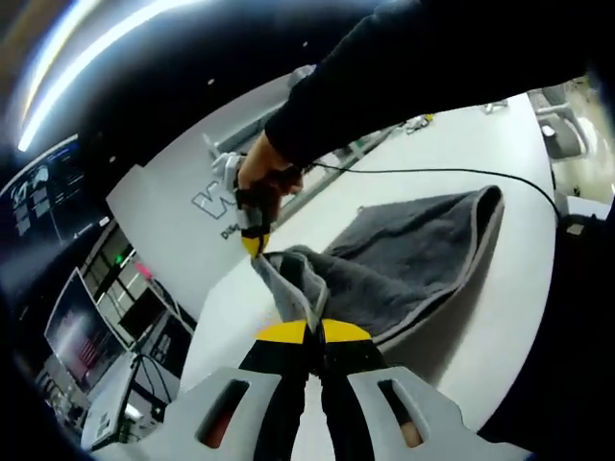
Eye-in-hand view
[request] Which one's further back, pixel [139, 229] or the white table at pixel [452, 177]?
[reply] pixel [139, 229]
[request] Which one's further back, the grey towel at pixel [413, 254] or pixel [178, 206]?
[reply] pixel [178, 206]
[request] Which one's further back, pixel [339, 184] or pixel [433, 181]?
[reply] pixel [339, 184]
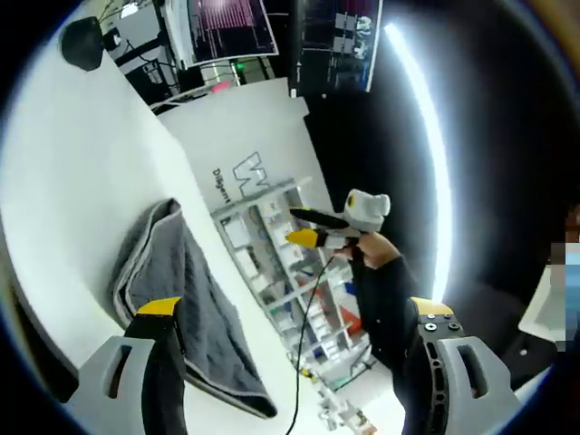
[request] Which one's further back, the white logo panel at pixel [245, 168] or the grey towel at pixel [186, 299]?
[reply] the white logo panel
[request] Which one's further back, pixel [267, 372] or pixel [288, 97]?
[reply] pixel [288, 97]
[request] Which one's further back, pixel [378, 107] or pixel [277, 316]?
[reply] pixel [277, 316]
